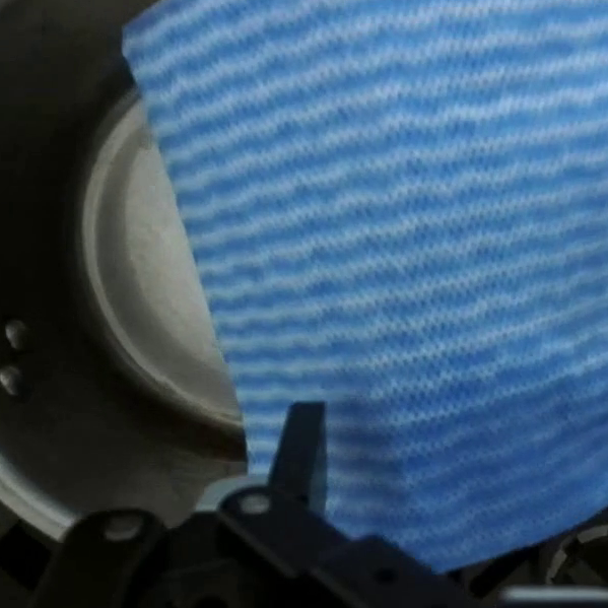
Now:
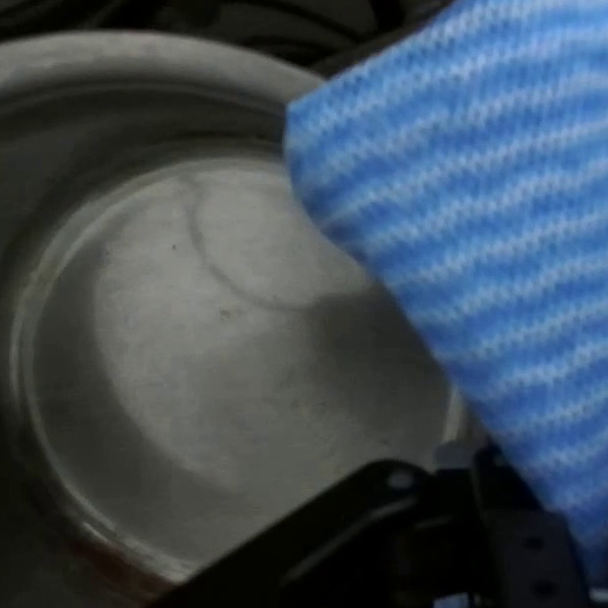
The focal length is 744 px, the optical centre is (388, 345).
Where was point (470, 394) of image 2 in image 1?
moved
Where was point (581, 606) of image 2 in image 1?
on the gripper
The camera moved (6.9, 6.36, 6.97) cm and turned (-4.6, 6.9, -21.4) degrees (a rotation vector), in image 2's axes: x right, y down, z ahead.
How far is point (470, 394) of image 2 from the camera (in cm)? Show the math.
Same point in image 1: it moved, so can't triangulate
Estimated depth ~ 11.4 cm
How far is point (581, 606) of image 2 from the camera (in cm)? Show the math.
Same point in image 1: it moves with the camera, so can't triangulate
Estimated depth ~ 8.4 cm
